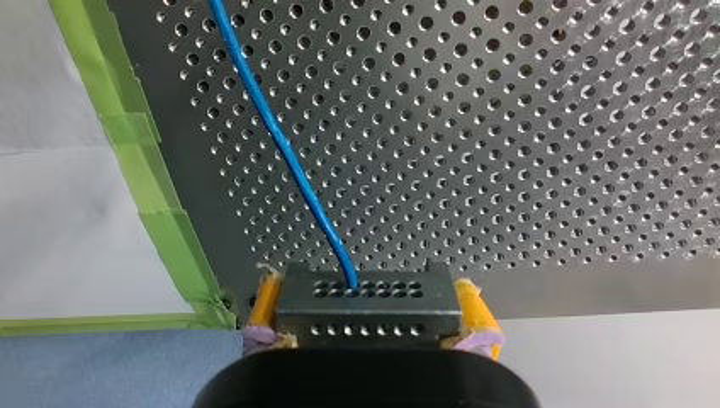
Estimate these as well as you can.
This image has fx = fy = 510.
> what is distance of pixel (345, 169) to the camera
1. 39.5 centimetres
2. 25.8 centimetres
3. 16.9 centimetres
1. 39.5 centimetres
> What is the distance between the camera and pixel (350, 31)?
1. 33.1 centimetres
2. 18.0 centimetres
1. 33.1 centimetres
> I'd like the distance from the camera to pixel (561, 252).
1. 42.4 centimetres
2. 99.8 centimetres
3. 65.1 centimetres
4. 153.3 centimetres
1. 42.4 centimetres
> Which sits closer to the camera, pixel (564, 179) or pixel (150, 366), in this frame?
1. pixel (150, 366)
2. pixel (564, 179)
2. pixel (564, 179)
